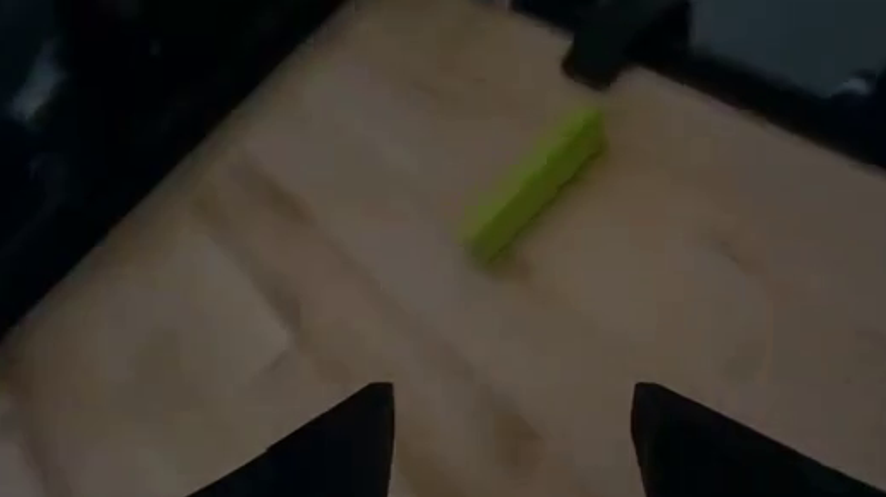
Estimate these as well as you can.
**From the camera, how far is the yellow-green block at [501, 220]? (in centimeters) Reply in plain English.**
Along the camera's viewing axis, the yellow-green block at [501, 220] is 22.3 cm out.

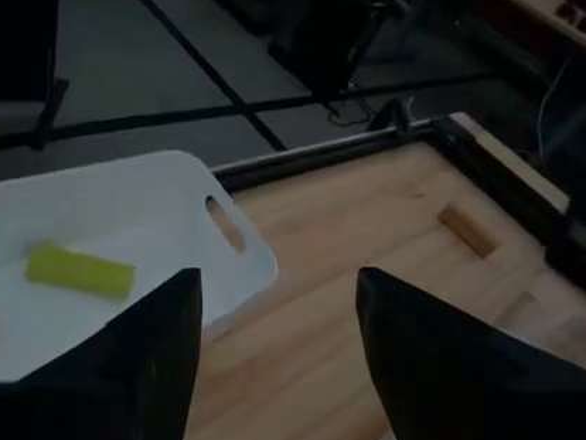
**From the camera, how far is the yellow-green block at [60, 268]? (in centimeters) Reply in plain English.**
Along the camera's viewing axis, the yellow-green block at [60, 268] is 35.1 cm out.

